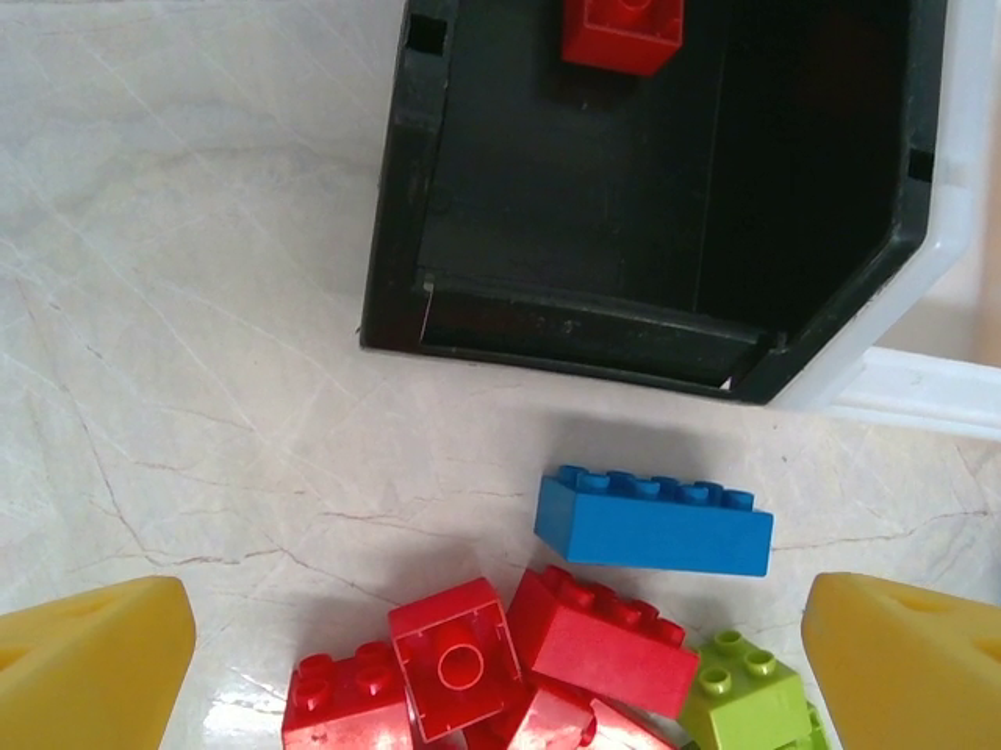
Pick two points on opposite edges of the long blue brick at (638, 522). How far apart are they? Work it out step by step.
True span ≈ 7.0 cm
Edge pixels: (536, 510), (771, 538)
Span in pixels = √((771 − 536)² + (538 − 510)²) = 237 px
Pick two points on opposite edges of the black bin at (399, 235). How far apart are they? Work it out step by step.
True span ≈ 13.2 cm
Edge pixels: (383, 158), (969, 211)
Span in pixels = √((969 − 383)² + (211 − 158)²) = 588 px
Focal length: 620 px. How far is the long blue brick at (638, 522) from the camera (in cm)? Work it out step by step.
Depth = focal length × true span / span in pixels = 620 × 7.0 / 237 = 18.3 cm
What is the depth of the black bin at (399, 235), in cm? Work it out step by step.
Depth = focal length × true span / span in pixels = 620 × 13.2 / 588 = 13.9 cm
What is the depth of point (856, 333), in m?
0.159
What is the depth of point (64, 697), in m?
0.067
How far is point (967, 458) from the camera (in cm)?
23.6
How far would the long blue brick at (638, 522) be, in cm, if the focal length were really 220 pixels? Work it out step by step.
Depth = focal length × true span / span in pixels = 220 × 7.0 / 237 = 6.5 cm
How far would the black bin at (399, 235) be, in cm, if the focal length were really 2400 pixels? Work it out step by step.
Depth = focal length × true span / span in pixels = 2400 × 13.2 / 588 = 53.9 cm
